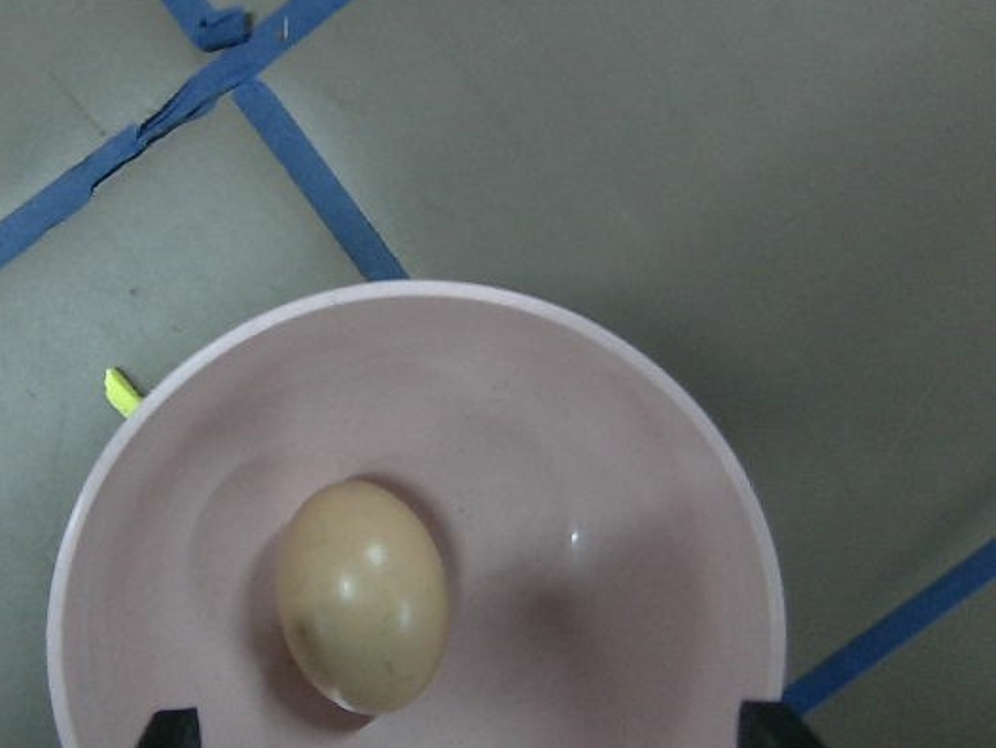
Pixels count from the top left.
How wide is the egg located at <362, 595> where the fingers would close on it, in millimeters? 42 mm
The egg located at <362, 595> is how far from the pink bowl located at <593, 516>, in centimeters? 6.2 cm
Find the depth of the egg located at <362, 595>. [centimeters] 20.9 cm
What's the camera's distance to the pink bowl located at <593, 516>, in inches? 8.8 in
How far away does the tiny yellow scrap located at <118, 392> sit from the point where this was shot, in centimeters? 24.0 cm
